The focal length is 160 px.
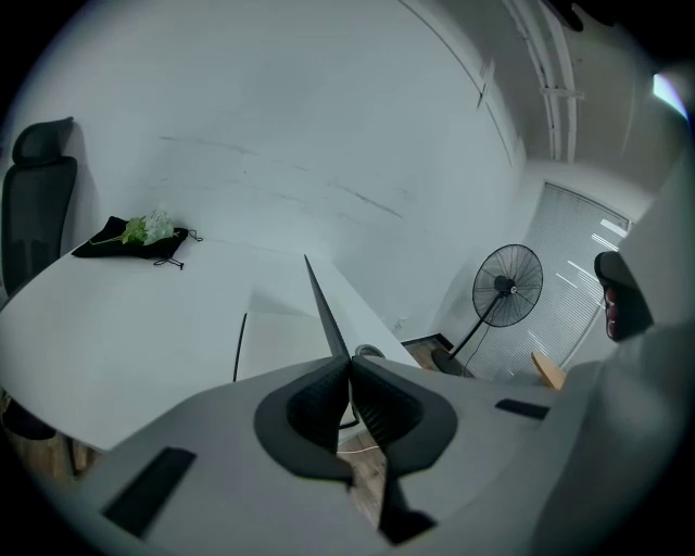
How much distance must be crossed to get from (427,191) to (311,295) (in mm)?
790

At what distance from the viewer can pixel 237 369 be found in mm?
184

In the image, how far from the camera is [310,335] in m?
0.30

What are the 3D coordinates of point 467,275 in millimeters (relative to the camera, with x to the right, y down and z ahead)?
(1239, -28, 1485)

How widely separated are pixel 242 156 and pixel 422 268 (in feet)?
3.67

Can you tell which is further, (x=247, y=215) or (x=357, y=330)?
(x=247, y=215)

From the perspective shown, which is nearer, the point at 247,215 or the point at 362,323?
the point at 362,323

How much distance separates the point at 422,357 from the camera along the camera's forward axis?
154.7 centimetres

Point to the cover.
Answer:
(326,310)

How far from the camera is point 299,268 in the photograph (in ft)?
1.76

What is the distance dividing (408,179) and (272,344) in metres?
0.83

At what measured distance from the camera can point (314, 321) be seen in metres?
0.34

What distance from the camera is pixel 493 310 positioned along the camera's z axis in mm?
1271

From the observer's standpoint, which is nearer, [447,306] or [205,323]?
[205,323]

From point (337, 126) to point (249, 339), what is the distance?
2.225 ft

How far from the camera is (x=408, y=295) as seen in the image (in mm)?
1140

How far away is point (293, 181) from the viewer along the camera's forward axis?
0.50m

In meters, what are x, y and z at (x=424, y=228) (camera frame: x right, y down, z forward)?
(0.439, -0.285, 0.876)
